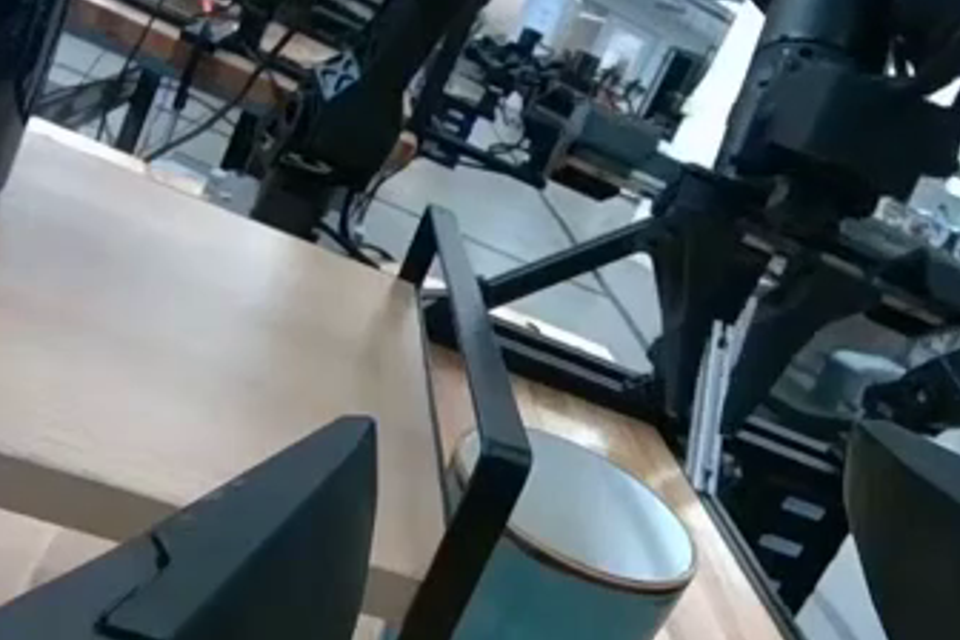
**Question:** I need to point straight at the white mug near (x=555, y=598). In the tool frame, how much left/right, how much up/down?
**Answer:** 0.8 cm left and 13.2 cm down

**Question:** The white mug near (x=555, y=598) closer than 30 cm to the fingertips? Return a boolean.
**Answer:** True

